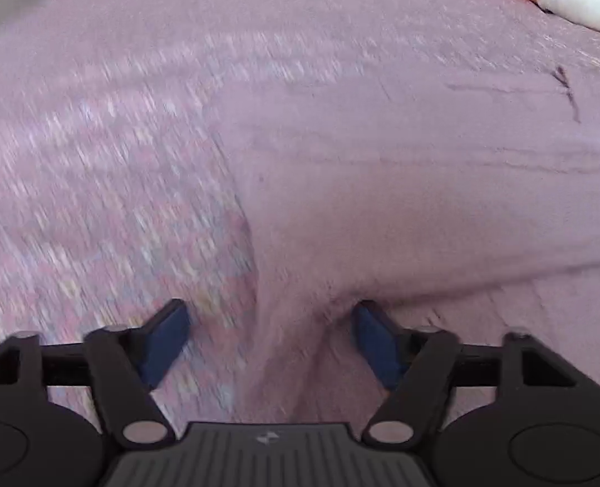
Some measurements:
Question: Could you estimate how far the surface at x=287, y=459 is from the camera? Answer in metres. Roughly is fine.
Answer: 0.06 metres.

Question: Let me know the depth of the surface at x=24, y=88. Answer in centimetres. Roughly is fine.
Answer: 36 centimetres.

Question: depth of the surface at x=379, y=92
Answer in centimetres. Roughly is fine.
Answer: 30 centimetres.

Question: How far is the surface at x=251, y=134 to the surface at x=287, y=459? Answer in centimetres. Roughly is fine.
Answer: 23 centimetres.

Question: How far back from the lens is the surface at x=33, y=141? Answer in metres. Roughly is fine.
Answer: 0.28 metres.

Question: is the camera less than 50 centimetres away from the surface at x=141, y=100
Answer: Yes.

